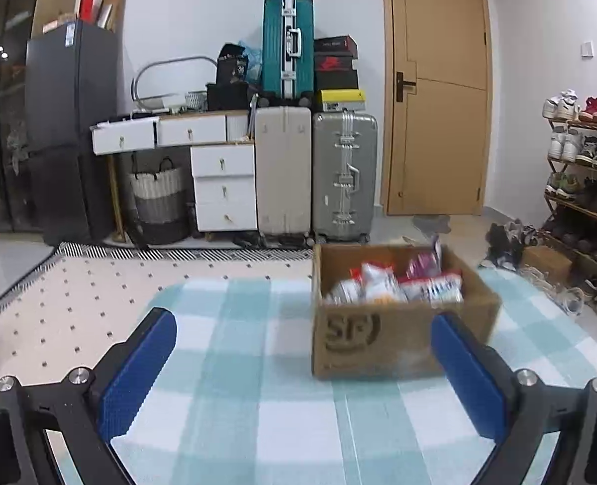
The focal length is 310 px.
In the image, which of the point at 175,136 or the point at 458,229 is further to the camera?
the point at 458,229

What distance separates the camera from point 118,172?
6.508ft

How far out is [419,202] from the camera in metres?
2.700

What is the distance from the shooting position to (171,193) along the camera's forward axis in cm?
200.6

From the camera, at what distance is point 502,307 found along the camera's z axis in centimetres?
49.3

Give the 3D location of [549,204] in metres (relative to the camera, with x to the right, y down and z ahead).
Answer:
(1.909, -0.253, 1.749)

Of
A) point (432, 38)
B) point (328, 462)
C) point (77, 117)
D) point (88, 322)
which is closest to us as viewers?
point (328, 462)

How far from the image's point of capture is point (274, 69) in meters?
1.778

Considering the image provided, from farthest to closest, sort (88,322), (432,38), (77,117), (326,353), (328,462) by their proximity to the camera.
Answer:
(432,38) → (77,117) → (88,322) → (326,353) → (328,462)

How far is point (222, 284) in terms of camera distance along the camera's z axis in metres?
0.597

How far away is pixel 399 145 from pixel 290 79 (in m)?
1.179

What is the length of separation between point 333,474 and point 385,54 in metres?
2.658

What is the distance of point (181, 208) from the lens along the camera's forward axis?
6.942ft

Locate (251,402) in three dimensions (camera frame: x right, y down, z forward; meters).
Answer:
(-0.057, 0.195, 0.335)

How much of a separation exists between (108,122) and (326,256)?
2107 millimetres

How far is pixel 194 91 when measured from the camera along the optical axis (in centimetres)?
207.4

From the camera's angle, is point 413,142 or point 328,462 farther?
point 413,142

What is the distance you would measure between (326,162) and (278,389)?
1.598m

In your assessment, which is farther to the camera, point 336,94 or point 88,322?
point 336,94

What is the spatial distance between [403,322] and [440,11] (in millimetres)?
2969

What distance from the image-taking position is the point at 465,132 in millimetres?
2453

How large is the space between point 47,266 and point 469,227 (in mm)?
3506

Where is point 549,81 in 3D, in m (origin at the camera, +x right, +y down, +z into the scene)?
(2.088, -1.294, 1.633)
